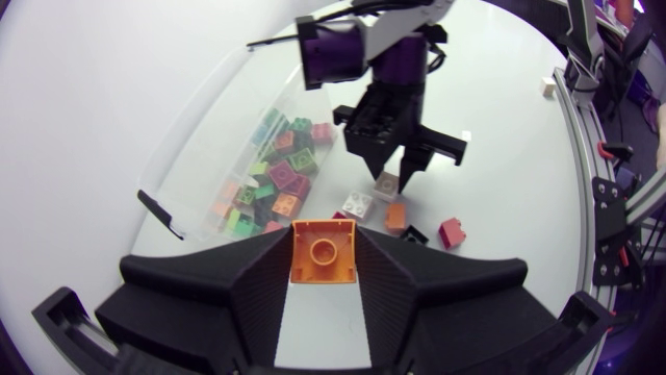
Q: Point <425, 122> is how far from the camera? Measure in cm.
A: 36.2 centimeters
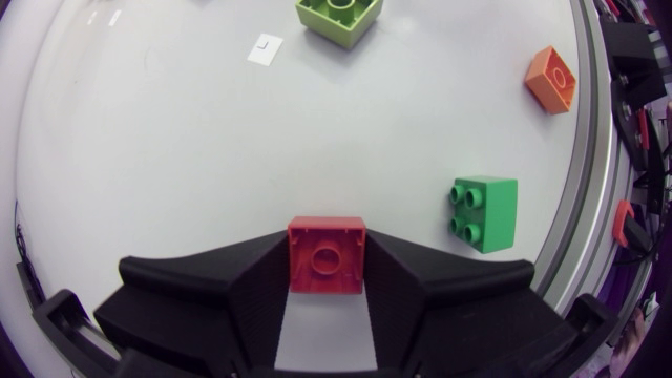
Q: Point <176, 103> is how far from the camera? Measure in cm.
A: 12.2 centimeters
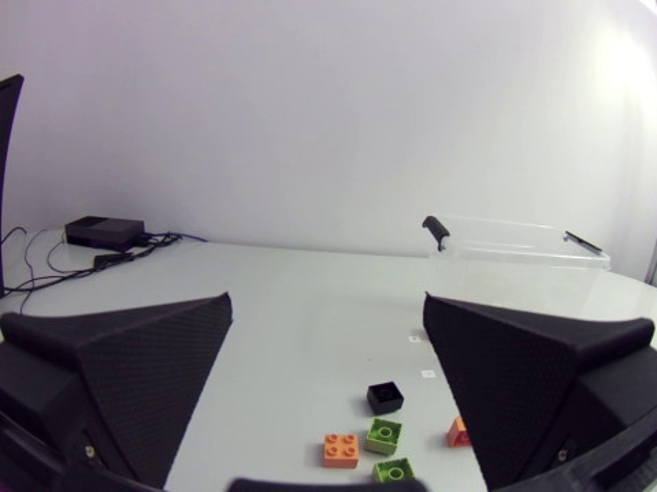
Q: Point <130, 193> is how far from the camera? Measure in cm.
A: 77.2 centimeters
